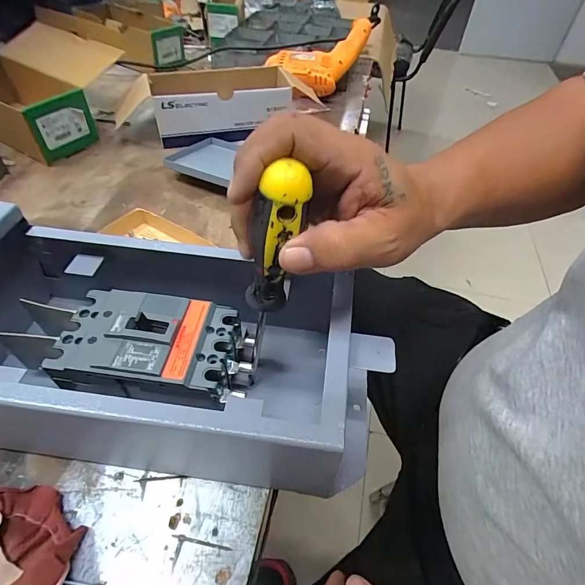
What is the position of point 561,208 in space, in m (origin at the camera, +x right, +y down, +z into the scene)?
(0.247, -0.077, 0.342)

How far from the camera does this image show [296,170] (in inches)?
7.51

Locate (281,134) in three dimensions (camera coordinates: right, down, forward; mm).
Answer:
(-6, -79, 185)

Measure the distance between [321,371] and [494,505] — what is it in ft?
0.533

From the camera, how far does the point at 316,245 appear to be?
20.0 centimetres

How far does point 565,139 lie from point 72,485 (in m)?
0.468

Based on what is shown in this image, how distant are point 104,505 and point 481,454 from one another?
0.278m

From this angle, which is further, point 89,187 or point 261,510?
point 89,187

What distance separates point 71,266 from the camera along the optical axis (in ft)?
1.041

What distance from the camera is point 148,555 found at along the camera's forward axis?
25.2 centimetres

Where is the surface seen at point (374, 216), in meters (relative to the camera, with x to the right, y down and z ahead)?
(0.046, -0.043, 0.210)

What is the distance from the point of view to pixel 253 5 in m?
1.098

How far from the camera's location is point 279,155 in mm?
192

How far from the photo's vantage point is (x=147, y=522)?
266mm

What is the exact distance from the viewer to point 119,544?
0.842 ft

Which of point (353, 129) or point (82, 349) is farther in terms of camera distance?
point (353, 129)

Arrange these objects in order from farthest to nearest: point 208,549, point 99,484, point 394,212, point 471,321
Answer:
point 471,321 → point 99,484 → point 208,549 → point 394,212

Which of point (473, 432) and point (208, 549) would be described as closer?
point (208, 549)

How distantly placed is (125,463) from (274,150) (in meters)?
0.260

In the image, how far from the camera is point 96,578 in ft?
0.798

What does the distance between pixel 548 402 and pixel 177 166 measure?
1.656 ft

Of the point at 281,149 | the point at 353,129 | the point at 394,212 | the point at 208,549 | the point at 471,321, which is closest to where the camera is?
the point at 281,149

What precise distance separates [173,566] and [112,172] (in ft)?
1.690
